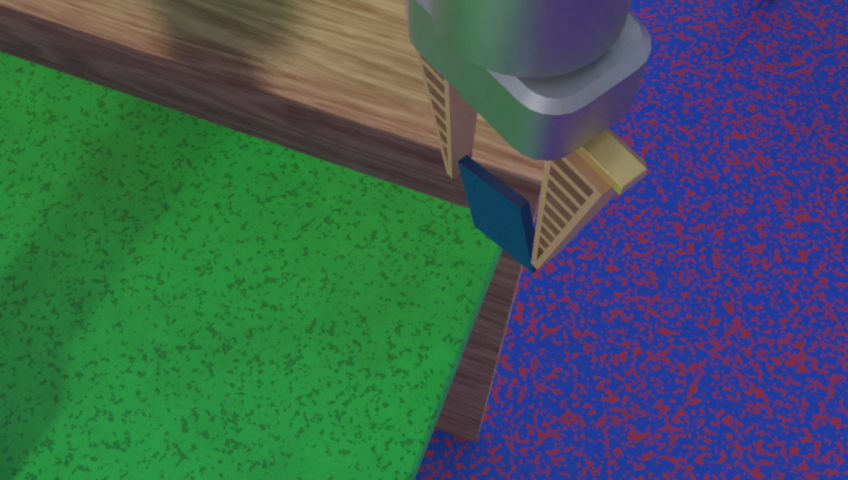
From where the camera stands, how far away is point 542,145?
1.153ft

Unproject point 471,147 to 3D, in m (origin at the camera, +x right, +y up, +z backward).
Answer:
(0.024, 0.047, -0.490)

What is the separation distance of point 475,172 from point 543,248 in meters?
0.06

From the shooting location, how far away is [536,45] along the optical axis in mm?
317

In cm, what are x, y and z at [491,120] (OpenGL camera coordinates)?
(2.5, 4.5, -36.4)

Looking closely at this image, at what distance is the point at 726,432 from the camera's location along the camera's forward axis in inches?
47.78

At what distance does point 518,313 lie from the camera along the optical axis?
4.214 ft

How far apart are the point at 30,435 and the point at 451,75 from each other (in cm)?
35.0

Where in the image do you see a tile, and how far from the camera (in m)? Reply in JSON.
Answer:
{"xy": [499, 211], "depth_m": 0.484}

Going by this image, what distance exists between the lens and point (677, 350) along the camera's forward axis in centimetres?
126.6

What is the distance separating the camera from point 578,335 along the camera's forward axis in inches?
50.06

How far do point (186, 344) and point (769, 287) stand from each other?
3.119 feet

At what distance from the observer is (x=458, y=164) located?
0.49 metres

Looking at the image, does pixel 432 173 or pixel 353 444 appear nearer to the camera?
pixel 353 444

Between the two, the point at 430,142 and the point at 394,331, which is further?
the point at 430,142

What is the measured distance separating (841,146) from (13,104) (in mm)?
1182

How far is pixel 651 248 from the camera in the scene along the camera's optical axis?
1.34 metres

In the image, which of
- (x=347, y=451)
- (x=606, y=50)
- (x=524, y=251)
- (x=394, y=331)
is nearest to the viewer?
(x=606, y=50)
